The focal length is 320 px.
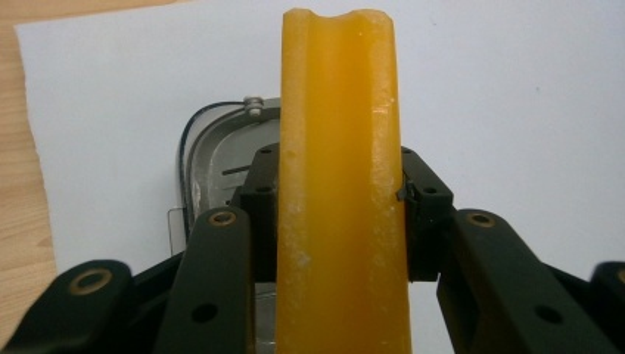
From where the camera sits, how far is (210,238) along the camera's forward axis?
70mm

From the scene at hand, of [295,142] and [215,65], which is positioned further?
[215,65]

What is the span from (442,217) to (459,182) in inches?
6.41

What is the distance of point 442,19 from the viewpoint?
264 mm

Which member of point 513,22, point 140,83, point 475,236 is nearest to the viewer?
point 475,236

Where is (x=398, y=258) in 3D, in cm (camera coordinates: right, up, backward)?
(2.2, -2.1, -8.0)

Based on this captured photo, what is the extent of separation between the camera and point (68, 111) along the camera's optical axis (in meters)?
0.184

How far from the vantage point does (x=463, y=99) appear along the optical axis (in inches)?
9.70

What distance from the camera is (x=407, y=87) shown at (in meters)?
0.238

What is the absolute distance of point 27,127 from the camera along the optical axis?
18.7 cm

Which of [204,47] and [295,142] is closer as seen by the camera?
[295,142]

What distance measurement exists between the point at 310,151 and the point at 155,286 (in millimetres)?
49

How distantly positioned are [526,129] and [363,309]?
9.63 inches

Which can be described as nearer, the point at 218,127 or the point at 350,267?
the point at 350,267

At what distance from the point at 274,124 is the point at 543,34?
26.6cm

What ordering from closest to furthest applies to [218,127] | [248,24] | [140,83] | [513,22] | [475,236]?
1. [475,236]
2. [218,127]
3. [140,83]
4. [248,24]
5. [513,22]

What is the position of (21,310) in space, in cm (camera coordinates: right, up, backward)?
(-15.6, -7.2, -17.2)

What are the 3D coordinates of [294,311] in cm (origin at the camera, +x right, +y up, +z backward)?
(-0.4, -3.3, -7.8)

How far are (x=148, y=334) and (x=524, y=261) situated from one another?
0.249ft

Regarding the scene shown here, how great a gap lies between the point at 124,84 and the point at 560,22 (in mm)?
362

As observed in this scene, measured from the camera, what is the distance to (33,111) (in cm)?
18.1

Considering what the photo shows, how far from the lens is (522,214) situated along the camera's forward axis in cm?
23.0

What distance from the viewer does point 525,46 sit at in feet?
0.893
